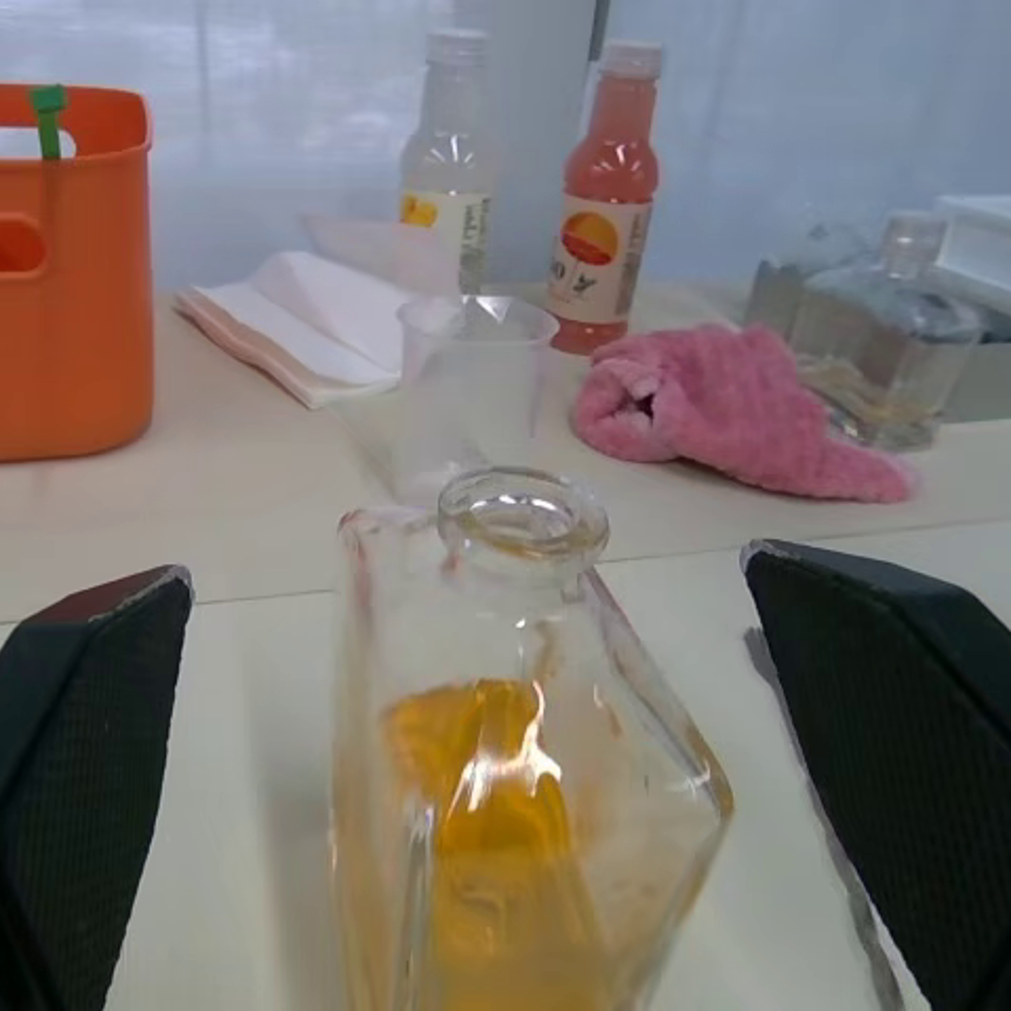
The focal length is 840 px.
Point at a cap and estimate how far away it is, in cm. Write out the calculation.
Position in the image: (628, 57)
Edge pixels: (604, 55), (662, 62)
Span in the image = √((662 - 604)² + (62 - 55)²) = 58 px
True span ≈ 3.6 cm
Distance = focal length · true span / span in the image = 840 · 3.6 / 58 = 52.1 cm
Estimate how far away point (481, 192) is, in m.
0.540
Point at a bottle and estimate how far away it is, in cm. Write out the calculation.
Position in the image: (613, 167)
Edge pixels: (586, 352), (631, 43)
Span in the image = √((631 - 586)² + (352 - 43)²) = 312 px
True span ≈ 19.1 cm
Distance = focal length · true span / span in the image = 840 · 19.1 / 312 = 51.4 cm
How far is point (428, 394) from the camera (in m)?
0.382
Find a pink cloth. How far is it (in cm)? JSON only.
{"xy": [717, 399], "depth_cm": 45.2}
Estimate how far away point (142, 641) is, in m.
0.083
